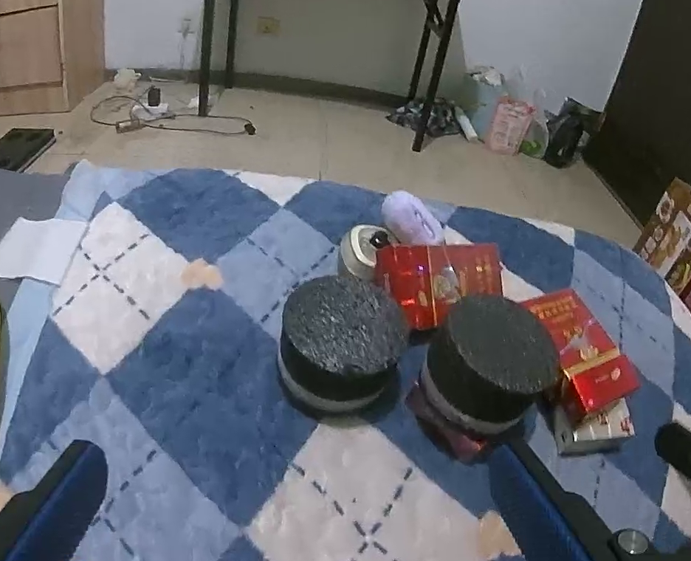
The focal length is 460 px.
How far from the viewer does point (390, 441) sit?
0.240 metres

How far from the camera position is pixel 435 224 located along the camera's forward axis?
1.020 ft

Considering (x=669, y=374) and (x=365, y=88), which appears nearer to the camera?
(x=669, y=374)

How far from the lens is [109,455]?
20.1 cm

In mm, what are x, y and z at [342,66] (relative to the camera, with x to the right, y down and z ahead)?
(8, -891, 1760)

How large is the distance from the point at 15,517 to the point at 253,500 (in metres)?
0.160

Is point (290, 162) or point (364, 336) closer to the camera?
point (364, 336)

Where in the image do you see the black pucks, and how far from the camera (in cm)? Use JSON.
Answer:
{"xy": [344, 325], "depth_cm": 23.1}

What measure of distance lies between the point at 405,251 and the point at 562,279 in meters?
0.175

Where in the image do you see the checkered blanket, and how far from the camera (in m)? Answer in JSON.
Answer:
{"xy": [228, 419], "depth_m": 0.231}

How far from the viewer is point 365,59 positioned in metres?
1.740

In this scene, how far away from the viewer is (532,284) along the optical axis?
35.4cm

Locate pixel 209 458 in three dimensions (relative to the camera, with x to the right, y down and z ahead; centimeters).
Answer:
(-6.9, 9.1, 21.4)

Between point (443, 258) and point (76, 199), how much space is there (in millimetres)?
288

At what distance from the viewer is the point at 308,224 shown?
34.9 cm

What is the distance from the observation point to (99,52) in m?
1.530

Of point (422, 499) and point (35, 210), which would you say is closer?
point (422, 499)

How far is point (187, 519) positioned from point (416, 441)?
0.426 feet

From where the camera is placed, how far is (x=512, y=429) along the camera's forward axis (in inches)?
10.13
